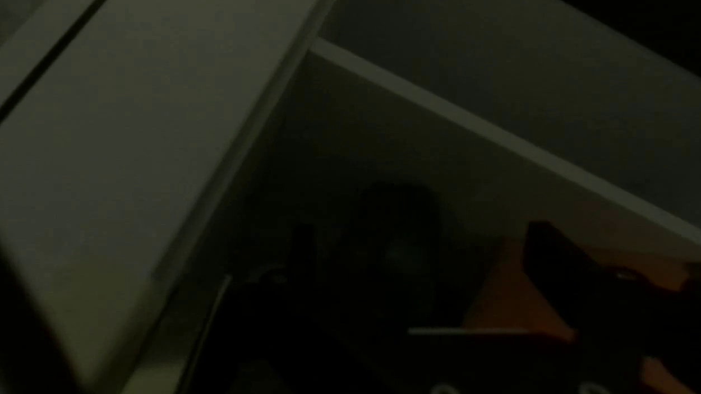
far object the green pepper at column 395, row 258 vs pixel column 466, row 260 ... Pixel column 466, row 260
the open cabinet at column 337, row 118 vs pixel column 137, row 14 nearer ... Pixel column 137, row 14
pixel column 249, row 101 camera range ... 124 mm
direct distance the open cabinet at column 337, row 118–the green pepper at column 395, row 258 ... 64 mm
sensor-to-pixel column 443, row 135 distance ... 167 mm
